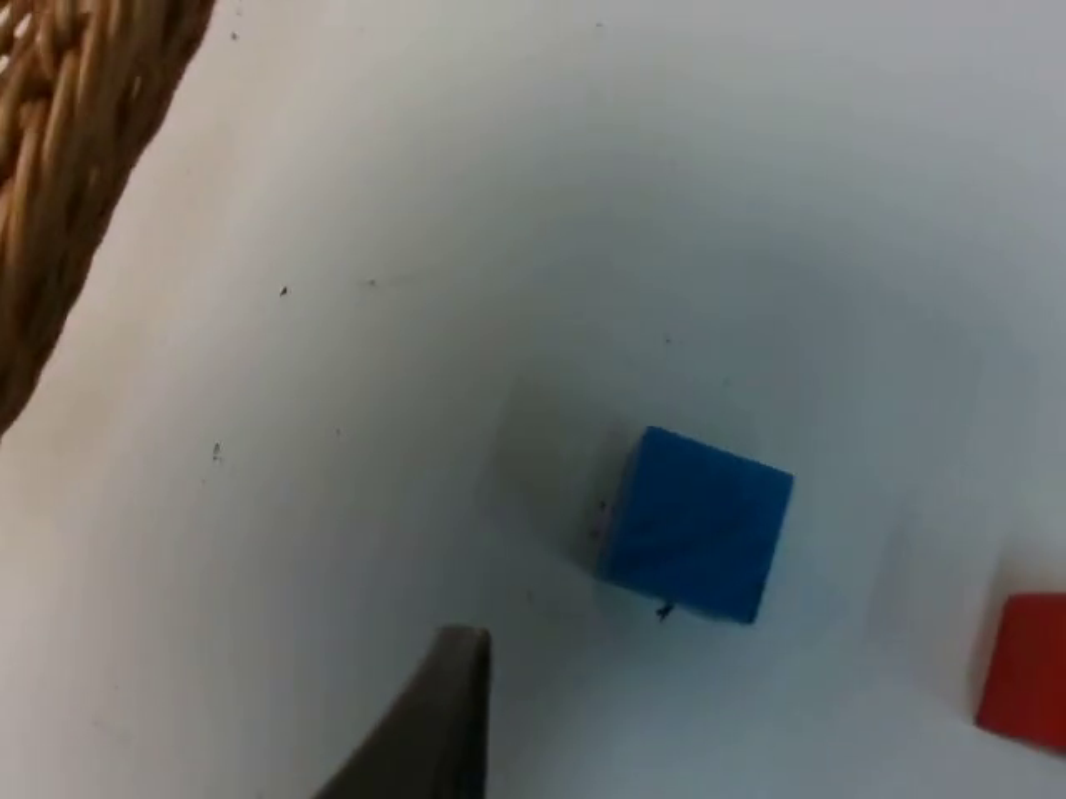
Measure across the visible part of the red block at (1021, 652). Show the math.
Real span ≈ 4.7 cm
Opposite edges: (1021, 595), (1021, 739)
Span in the image = 739 - 595 = 144 px
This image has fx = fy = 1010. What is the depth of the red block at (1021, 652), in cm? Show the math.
Depth = focal length × real span / span in the image = 1010 × 4.7 / 144 = 33.0 cm
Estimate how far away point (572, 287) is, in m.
0.359
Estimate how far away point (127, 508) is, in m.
0.339
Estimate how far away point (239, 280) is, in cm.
35.7
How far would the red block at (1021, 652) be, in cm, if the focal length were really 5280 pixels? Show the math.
Depth = focal length × real span / span in the image = 5280 × 4.7 / 144 = 172.3 cm
